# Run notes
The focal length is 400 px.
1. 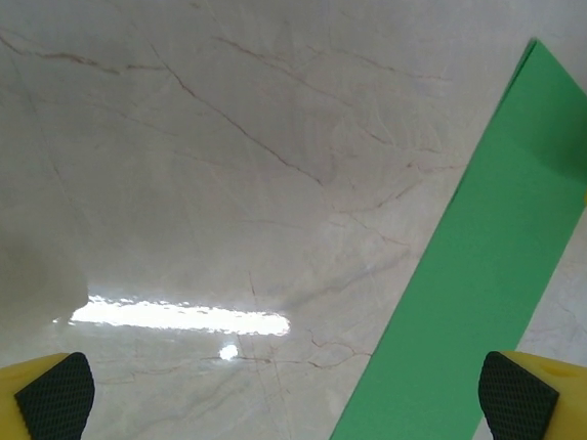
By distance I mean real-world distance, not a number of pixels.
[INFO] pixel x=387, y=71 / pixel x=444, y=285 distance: 0.098 m.
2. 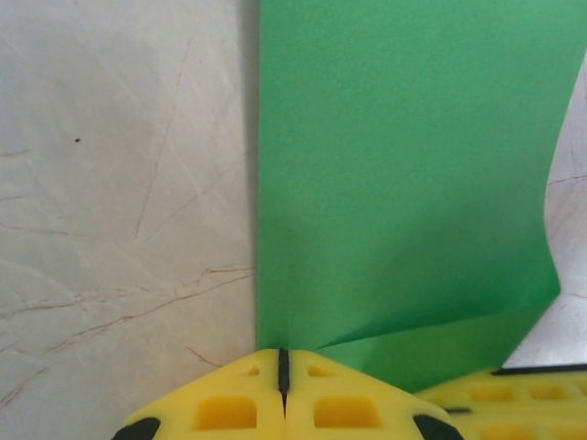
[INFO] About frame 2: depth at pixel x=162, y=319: 0.077 m.
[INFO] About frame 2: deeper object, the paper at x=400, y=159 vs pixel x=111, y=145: The paper at x=400, y=159.
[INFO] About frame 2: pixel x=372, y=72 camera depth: 0.084 m.
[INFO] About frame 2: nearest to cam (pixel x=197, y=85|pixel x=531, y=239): Pixel x=197, y=85.
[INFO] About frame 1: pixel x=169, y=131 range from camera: 0.108 m.
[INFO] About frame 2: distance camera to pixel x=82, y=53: 0.060 m.
